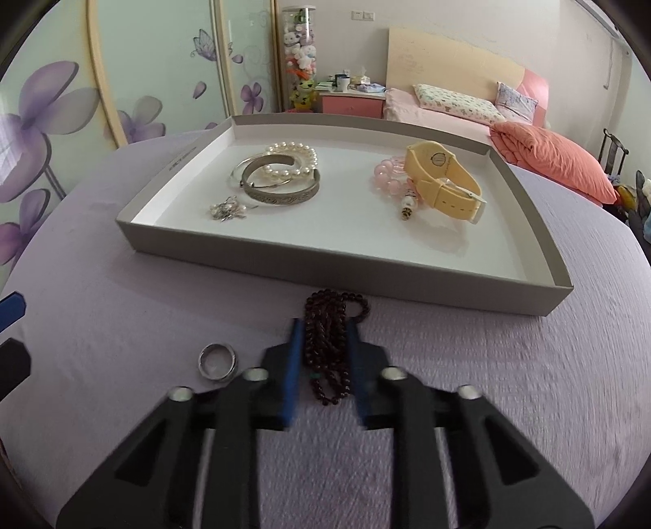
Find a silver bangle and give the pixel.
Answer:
[281, 189]

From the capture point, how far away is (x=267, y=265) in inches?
5.40

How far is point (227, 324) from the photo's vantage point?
13.1cm

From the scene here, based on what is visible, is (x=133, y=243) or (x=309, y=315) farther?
(x=133, y=243)

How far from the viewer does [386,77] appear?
60.05 inches

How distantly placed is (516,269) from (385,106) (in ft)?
5.499

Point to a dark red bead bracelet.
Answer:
(330, 346)

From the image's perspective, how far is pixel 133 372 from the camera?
107 mm

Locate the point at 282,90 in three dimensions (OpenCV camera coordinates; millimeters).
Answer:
(-352, -1465, 1723)

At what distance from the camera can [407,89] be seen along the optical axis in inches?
60.53

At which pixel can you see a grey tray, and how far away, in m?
(346, 267), 0.123 m

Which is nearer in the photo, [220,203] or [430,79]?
[220,203]

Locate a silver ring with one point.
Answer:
(218,360)

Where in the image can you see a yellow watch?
(446, 179)

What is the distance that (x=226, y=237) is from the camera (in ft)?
0.408

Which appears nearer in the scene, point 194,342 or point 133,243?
point 194,342

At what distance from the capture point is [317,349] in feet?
0.379

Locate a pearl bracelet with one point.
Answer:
(313, 160)

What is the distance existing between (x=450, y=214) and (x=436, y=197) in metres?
0.016

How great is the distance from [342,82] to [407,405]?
77.47 inches

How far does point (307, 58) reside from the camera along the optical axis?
4.585 feet

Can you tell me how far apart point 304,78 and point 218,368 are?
80.83 inches

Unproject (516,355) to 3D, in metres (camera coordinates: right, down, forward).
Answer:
(0.116, 0.055, 0.112)
